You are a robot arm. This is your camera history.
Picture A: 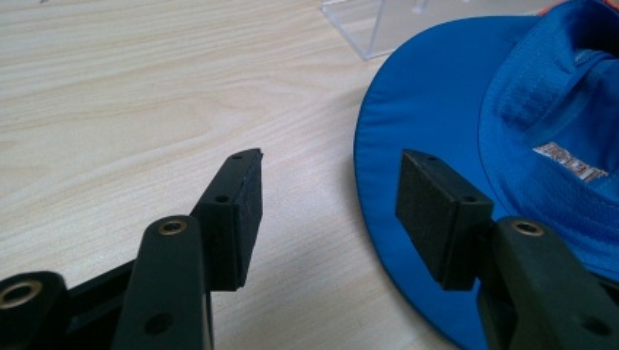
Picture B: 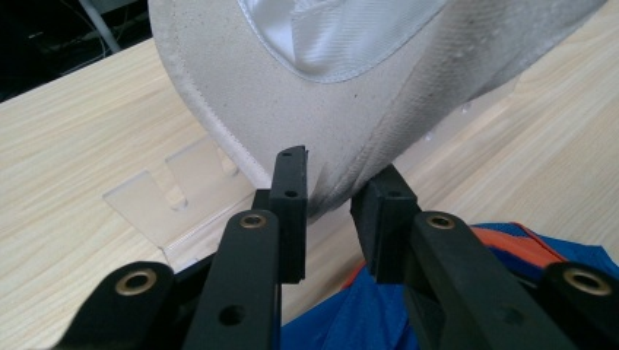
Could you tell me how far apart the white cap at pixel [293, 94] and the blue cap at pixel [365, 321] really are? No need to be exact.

I'd say 11 cm.

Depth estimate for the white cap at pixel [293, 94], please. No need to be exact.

I'd say 15 cm.

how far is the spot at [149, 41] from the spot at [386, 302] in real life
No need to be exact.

40 cm or so.

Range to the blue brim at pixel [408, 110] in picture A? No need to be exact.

About 15 cm.

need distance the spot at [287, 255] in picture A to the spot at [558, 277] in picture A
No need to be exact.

I'd say 9 cm.

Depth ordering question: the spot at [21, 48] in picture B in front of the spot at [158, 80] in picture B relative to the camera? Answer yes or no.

no

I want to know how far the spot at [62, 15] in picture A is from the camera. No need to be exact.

About 20 cm from the camera.

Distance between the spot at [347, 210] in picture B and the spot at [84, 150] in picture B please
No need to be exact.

About 24 cm apart.

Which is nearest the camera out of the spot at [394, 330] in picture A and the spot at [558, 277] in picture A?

Looks like the spot at [558, 277] in picture A.

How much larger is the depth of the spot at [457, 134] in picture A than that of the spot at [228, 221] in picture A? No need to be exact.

Roughly 8 cm.

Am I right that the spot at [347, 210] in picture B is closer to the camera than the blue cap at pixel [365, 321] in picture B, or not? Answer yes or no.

no

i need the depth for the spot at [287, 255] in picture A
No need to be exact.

Its depth is about 13 cm.

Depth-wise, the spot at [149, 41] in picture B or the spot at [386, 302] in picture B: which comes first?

Going with the spot at [386, 302] in picture B.

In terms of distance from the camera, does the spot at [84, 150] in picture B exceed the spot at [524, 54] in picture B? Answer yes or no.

yes

